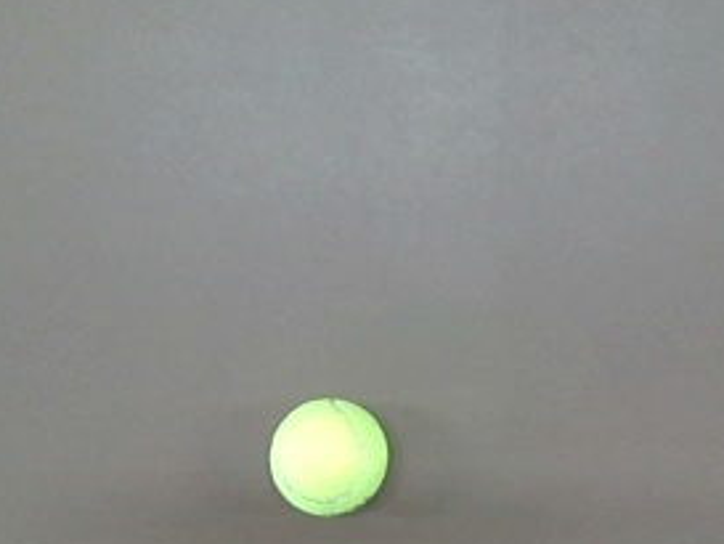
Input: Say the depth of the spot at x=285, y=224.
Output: About 610 mm.
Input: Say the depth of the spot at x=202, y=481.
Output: About 613 mm.
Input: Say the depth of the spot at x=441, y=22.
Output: About 603 mm.
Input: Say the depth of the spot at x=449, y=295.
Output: About 603 mm.
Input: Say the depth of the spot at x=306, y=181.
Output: About 609 mm.
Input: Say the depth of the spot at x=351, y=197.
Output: About 607 mm.
